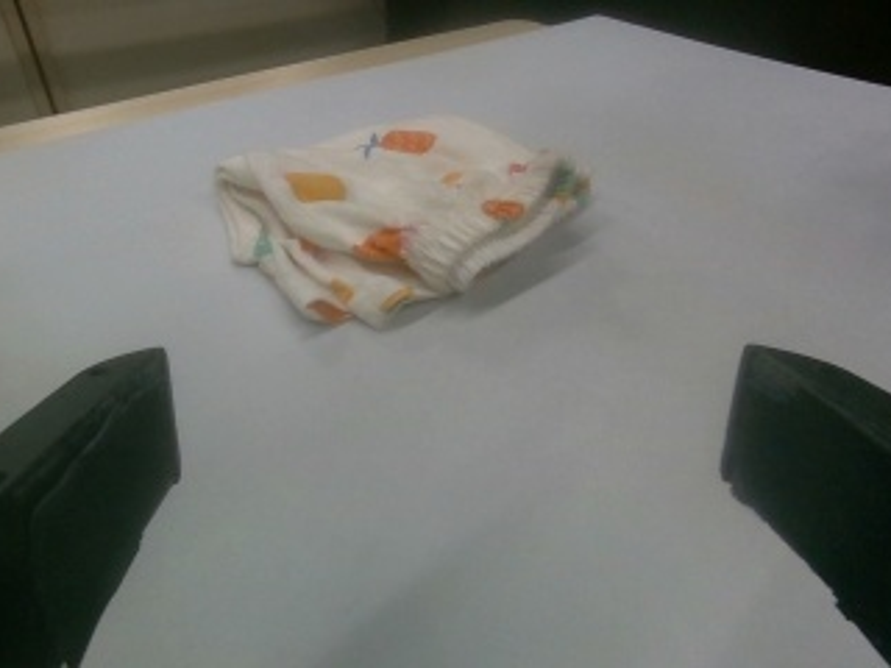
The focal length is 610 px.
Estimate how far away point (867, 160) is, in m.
0.352
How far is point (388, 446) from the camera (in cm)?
18.8
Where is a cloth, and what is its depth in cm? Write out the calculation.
Location: (371, 215)
Edges: (232, 258), (586, 182)
Span in pixels = √((586 − 232)² + (258 − 182)²) = 362 px
Physical span ≈ 15.7 cm
Distance = focal length × physical span ÷ span in pixels = 610 × 15.7 ÷ 362 = 26.5 cm
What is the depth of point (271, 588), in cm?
15.3
